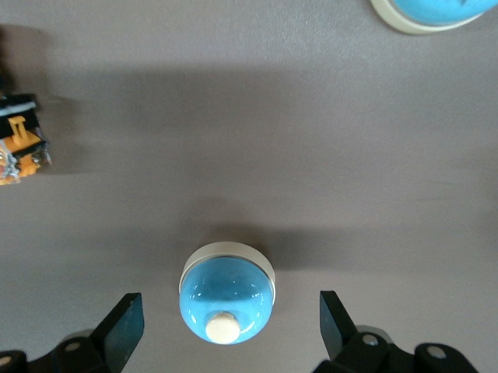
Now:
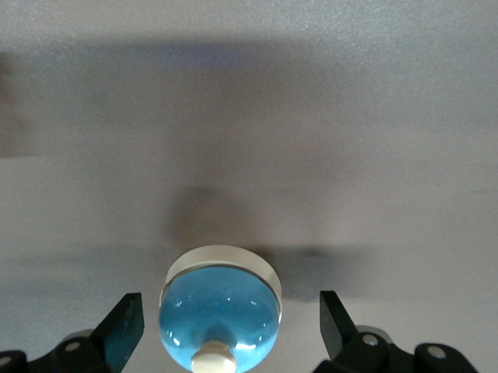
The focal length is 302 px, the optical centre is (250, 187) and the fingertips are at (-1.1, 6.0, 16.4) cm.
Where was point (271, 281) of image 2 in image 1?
[266, 268]
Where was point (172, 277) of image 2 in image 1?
[189, 267]
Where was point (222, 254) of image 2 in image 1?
[229, 248]
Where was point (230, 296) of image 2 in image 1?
[235, 280]
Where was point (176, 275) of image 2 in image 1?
[193, 264]
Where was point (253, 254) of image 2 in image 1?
[253, 249]
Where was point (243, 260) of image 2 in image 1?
[245, 252]
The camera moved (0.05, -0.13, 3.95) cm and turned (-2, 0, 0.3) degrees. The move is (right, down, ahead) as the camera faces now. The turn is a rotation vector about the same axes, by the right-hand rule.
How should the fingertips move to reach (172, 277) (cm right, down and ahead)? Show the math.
In image 1: (189, 267)
Lens distortion: small
Without the rotation = (189, 267) rotated by (2, 0, -0.3) degrees = (190, 256)
Shift in y = 256 - 277 = -21 px
Pixels from centre = 256 - 187 = 69 px
Depth = (focal length × move down - pixels from centre × move ahead) / shift = (302 × (-0.13) - 69 × 3.95) / (-21) = (-39.26 - 272.55) / (-21) = -311.81 / (-21) = 14.8 cm
Right of the camera = (x - centre x) × depth / focal length = (172 - 250) × 14.8 / 302 = -3.8 cm
Down from the camera = (y - centre y) × depth / focal length = (277 - 187) × 14.8 / 302 = 4.4 cm
Offset = (right, down, depth) - fingertips = (-3.8, 4.4, 14.8) - (-1.1, 6.0, 16.4) = (-2.7, -1.6, -1.6) cm
Between the fingers? maybe
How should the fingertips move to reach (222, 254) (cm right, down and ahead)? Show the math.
In image 1: (229, 248)
Lens distortion: small
Without the rotation = (229, 248) rotated by (2, 0, -0.3) degrees = (229, 237)
Shift in y = 237 - 254 = -17 px
Pixels from centre = 237 - 187 = 50 px
Depth = (focal length × move down - pixels from centre × move ahead) / shift = (302 × (-0.13) - 50 × 3.95) / (-17) = (-39.26 - 197.5) / (-17) = -236.76 / (-17) = 13.9 cm
Right of the camera = (x - centre x) × depth / focal length = (222 - 250) × 13.9 / 302 = -1.3 cm
Down from the camera = (y - centre y) × depth / focal length = (254 - 187) × 13.9 / 302 = 3.1 cm
Offset = (right, down, depth) - fingertips = (-1.3, 3.1, 13.9) - (-1.1, 6.0, 16.4) = (-0.2, -2.9, -2.5) cm
Between the fingers? no
